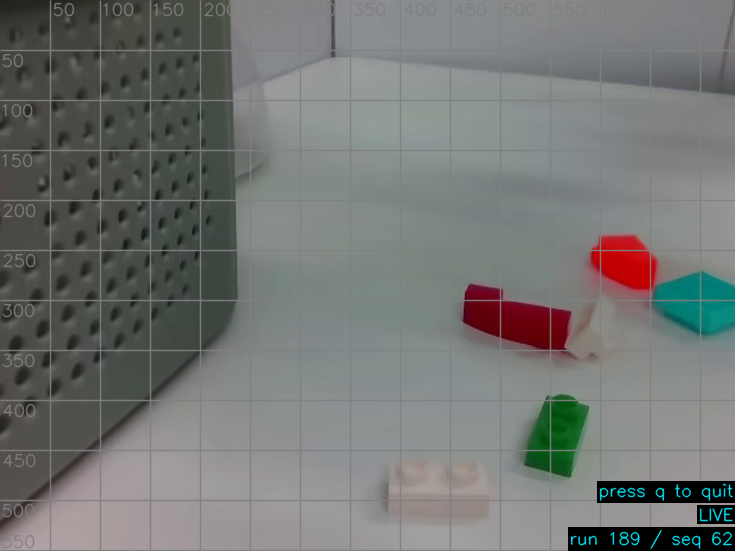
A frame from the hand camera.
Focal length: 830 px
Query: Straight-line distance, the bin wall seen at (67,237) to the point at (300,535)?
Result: 11.3 centimetres
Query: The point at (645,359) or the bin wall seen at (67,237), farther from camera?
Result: the point at (645,359)
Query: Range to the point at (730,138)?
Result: 64.3 centimetres
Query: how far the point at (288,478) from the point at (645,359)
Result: 16.3 centimetres
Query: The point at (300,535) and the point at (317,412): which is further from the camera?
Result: the point at (317,412)
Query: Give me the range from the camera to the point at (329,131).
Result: 65.1 centimetres
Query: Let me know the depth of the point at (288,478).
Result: 27.8 centimetres
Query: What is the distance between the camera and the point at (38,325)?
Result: 24.2 centimetres
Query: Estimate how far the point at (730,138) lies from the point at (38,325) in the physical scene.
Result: 56.1 centimetres
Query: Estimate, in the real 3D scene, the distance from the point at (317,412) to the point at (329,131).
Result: 37.7 centimetres
